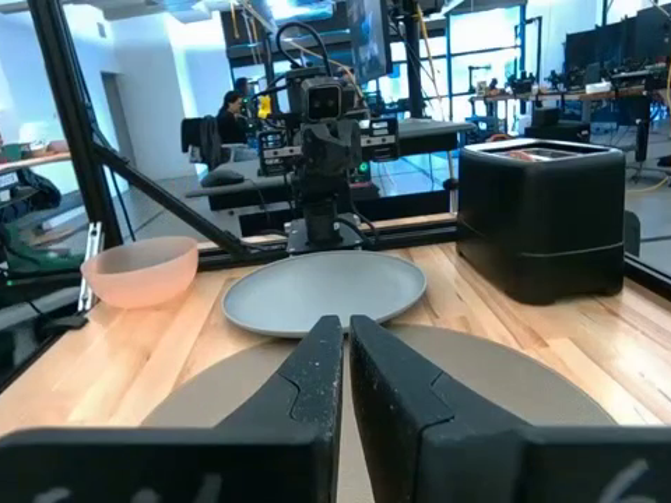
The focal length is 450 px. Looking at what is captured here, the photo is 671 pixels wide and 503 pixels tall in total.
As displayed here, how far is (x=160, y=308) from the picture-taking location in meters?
0.635

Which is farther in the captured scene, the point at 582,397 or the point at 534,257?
the point at 534,257

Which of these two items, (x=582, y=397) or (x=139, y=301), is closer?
(x=582, y=397)

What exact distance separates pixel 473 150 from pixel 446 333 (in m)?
0.268

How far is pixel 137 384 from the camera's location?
45.1cm

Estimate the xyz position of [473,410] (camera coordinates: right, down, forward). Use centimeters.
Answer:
(1.9, 2.2, 6.3)

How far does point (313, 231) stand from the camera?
758 millimetres

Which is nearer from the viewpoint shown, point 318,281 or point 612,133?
point 318,281

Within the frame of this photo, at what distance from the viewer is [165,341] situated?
0.535m

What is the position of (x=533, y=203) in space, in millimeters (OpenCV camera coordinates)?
(213, -52, 505)

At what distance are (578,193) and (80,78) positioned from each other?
0.719 meters

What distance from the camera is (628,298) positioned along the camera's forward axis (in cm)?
52.5

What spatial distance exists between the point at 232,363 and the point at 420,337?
0.198 metres

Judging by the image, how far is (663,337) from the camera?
1.460 feet

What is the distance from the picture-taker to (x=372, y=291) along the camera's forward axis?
1.973 ft

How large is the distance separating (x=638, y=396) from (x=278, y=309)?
0.373 metres

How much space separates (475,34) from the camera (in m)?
4.866
